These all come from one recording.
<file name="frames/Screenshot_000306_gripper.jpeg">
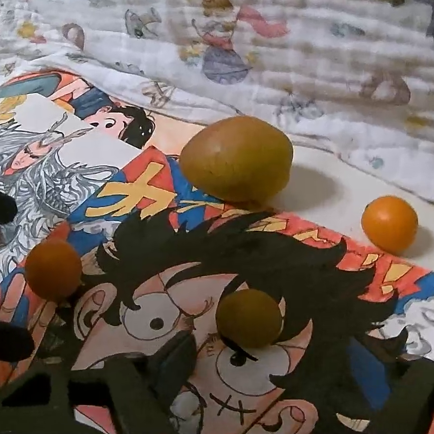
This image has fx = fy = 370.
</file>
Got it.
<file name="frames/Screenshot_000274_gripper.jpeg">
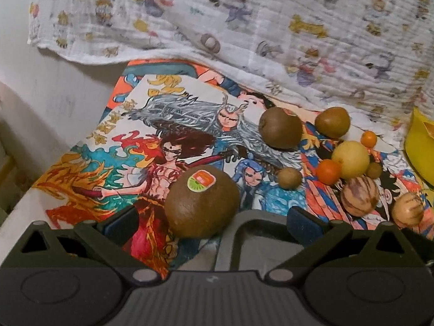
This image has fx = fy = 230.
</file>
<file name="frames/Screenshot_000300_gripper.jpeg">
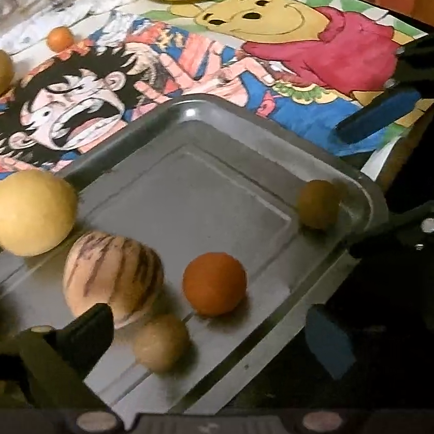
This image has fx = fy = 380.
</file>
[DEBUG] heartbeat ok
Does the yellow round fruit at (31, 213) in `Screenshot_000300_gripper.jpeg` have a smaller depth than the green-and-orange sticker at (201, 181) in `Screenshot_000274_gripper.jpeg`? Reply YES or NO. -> NO
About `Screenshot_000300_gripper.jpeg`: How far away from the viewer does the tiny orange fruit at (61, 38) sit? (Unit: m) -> 0.413
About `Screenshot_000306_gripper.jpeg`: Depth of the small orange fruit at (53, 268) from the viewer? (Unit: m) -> 0.162
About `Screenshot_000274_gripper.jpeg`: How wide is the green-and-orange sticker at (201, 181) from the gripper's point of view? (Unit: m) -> 0.021
